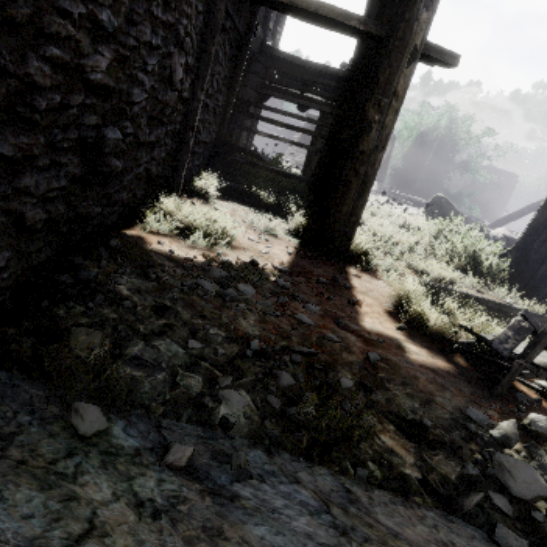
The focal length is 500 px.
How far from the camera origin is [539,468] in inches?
119

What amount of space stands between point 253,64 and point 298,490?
910 centimetres

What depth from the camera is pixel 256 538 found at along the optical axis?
1.86 m

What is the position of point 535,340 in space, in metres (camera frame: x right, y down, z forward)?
(1.69, 0.46, 3.67)

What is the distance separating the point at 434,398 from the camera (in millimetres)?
3433

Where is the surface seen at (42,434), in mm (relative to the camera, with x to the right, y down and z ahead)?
(-1003, 699, 1990)

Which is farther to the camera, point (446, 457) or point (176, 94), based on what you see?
point (176, 94)

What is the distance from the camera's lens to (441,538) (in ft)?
7.92

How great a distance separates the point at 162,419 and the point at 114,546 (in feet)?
2.94

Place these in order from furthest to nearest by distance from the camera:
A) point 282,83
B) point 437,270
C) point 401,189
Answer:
point 401,189, point 282,83, point 437,270

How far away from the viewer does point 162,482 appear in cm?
197

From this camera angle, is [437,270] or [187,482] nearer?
[187,482]

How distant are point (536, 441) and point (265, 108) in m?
7.27

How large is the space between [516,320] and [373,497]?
203 cm

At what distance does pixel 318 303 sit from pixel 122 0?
2661mm

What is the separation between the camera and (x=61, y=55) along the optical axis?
2.39 m

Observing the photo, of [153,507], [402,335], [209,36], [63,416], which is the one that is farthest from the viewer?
[209,36]

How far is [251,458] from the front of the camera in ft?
7.82

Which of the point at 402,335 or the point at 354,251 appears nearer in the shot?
the point at 402,335

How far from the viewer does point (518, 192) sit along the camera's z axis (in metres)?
82.6

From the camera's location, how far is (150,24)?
352 cm

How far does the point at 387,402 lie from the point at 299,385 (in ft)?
1.91

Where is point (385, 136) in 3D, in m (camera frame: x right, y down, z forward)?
(1.17, -1.50, 5.94)
